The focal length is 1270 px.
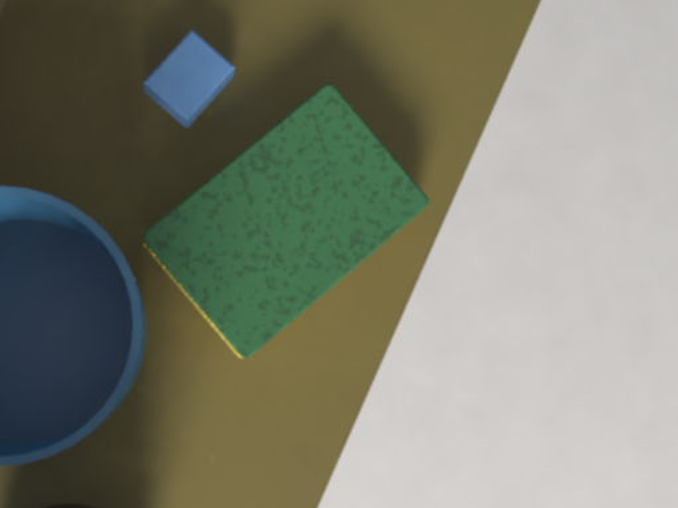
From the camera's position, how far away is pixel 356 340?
509mm

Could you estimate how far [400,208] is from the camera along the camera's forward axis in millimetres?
489

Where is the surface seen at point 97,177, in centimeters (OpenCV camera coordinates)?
(-9.5, -3.0, 50.1)

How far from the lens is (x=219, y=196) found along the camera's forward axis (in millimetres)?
480

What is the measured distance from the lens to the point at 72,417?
488 millimetres

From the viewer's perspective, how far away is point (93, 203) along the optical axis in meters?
0.500

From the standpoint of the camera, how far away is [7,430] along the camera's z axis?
19.06 inches

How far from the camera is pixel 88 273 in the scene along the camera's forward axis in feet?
1.618

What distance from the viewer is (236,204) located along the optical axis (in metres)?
0.481

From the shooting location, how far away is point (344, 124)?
0.489 meters
